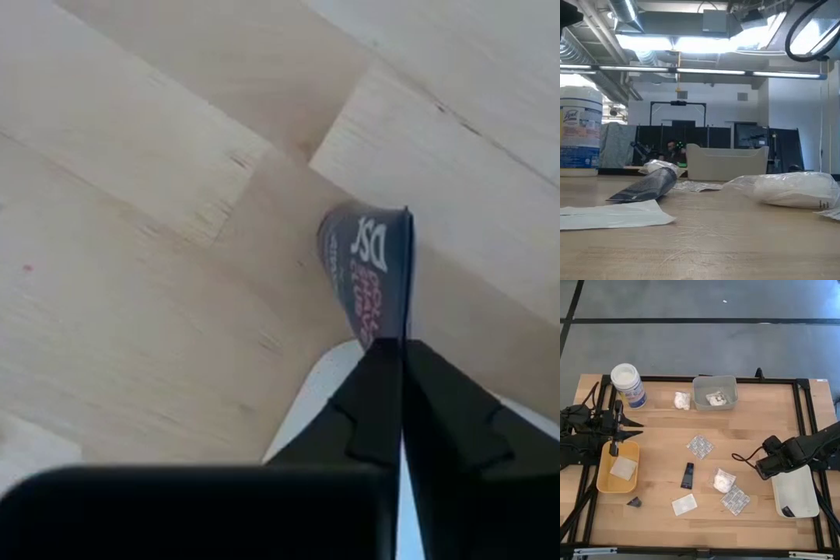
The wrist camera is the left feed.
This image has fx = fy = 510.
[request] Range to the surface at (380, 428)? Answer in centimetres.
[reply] Estimated at 7 cm.
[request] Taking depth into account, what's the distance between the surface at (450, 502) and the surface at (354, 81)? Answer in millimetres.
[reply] 154 mm
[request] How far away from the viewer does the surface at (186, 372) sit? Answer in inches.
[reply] Maybe 8 in.
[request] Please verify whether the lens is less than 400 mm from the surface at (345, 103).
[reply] yes
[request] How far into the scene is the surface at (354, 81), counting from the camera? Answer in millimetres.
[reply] 181 mm or so.
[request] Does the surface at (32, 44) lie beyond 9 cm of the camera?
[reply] yes
